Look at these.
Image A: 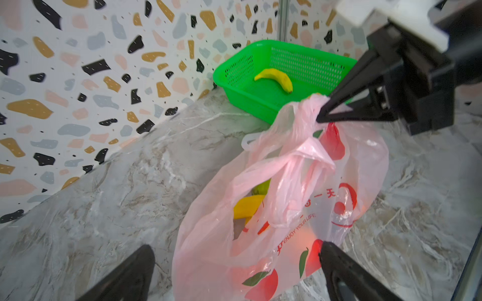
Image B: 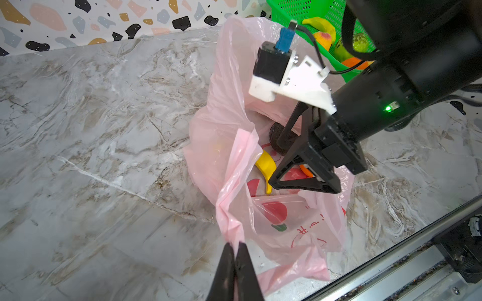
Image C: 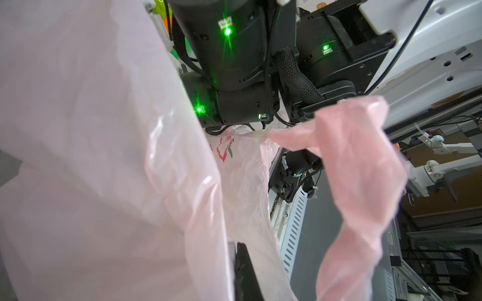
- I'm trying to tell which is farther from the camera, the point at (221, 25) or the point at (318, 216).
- The point at (318, 216).
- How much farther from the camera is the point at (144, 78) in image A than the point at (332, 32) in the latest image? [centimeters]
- 35.2cm.
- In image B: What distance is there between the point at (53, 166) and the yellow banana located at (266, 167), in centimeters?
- ~40.5cm.
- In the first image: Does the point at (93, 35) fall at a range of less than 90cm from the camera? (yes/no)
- Yes.
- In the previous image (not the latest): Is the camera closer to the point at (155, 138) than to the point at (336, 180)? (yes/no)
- No.
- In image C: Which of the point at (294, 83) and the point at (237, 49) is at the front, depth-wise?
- The point at (237, 49).
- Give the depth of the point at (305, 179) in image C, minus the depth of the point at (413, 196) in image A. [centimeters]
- 13.3cm.
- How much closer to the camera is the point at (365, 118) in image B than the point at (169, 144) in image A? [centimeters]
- 35.4cm.
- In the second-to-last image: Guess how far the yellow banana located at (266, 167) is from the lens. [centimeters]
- ~31.9cm.
